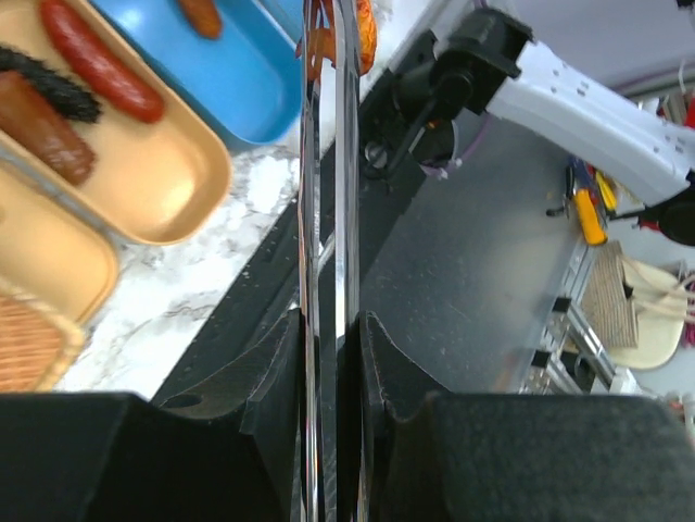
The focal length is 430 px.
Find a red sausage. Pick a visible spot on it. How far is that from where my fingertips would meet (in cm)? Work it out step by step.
Where the fingertips would meet: at (331, 320), depth ~ 14.9 cm
Red sausage: at (78, 44), depth ~ 28.4 cm
Forward = object depth - fingertip depth = 28.4 - 14.9 = 13.5 cm
Right of the fingertips ~ -17.7 cm
Down from the fingertips ~ -16.8 cm
Straight-line distance = sqrt(forward**2 + right**2 + down**2) = sqrt(13.5**2 + (-17.7)**2 + (-16.8)**2) = 27.9 cm
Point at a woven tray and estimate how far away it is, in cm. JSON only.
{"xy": [41, 342], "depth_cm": 26.1}
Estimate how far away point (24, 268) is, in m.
0.288
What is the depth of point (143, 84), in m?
0.309
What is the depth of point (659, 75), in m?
0.603
